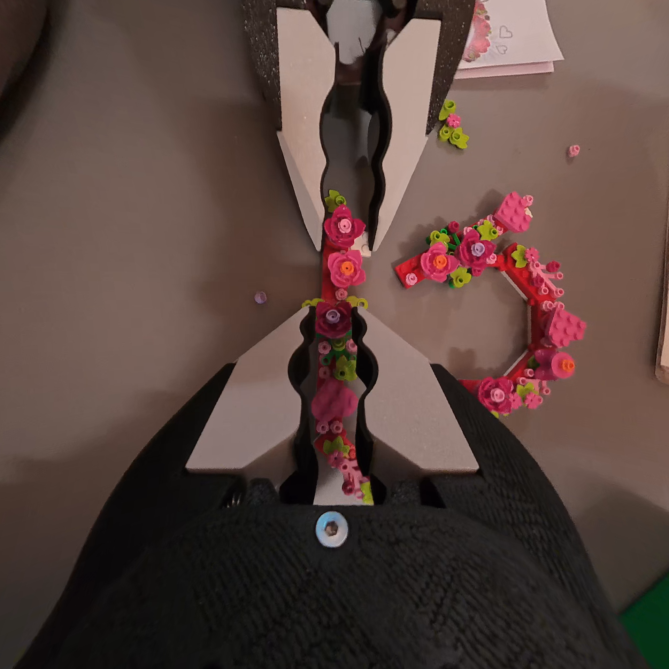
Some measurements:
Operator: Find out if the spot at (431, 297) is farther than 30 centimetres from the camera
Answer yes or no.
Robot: No.
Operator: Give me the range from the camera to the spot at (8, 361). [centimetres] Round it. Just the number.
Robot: 16
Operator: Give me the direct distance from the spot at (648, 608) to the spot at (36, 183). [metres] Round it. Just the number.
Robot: 0.47
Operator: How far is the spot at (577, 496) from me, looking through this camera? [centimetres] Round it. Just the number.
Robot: 19
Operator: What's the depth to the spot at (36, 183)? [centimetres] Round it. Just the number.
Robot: 16
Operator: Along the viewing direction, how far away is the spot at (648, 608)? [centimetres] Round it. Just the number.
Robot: 19
